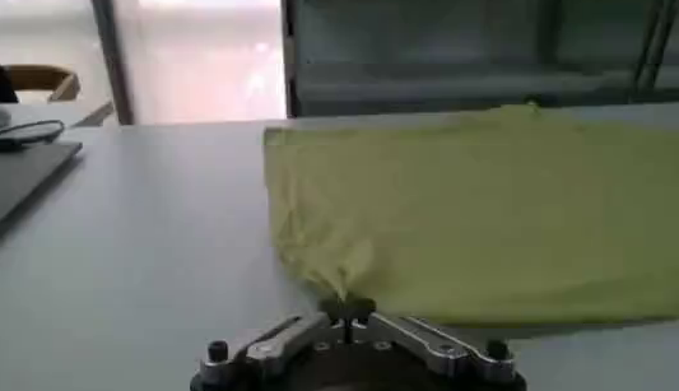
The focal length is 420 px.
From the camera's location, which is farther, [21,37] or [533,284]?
[21,37]

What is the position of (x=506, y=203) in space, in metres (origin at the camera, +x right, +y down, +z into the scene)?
(0.150, 0.007, 0.388)

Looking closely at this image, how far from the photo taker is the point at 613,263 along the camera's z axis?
0.30m

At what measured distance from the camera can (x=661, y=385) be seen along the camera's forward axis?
8.24 inches

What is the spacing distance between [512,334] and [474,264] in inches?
2.61

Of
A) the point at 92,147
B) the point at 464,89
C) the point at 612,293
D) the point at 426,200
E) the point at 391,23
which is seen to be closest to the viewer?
the point at 612,293

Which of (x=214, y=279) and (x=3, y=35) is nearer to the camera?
(x=214, y=279)

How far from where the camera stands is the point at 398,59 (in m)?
1.53

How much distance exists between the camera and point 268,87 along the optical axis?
172.2 cm

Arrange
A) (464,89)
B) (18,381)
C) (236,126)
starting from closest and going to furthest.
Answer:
(18,381) → (236,126) → (464,89)

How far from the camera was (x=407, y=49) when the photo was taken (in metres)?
1.52

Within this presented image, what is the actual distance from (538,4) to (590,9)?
0.17 m

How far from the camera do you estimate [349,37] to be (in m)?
1.48

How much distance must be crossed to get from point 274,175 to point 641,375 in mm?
332

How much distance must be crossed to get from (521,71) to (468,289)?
127.4 cm

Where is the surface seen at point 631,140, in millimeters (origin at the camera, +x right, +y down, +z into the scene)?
(367, -69, 545)

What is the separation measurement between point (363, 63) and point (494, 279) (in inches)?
51.99

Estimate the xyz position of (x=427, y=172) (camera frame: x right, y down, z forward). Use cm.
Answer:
(9.3, -2.4, 45.4)

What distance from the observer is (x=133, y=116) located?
5.685ft

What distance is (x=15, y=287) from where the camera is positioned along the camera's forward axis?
10.66 inches

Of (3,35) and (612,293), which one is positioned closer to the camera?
(612,293)

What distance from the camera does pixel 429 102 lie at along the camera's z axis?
5.150ft

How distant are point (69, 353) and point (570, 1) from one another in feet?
5.76
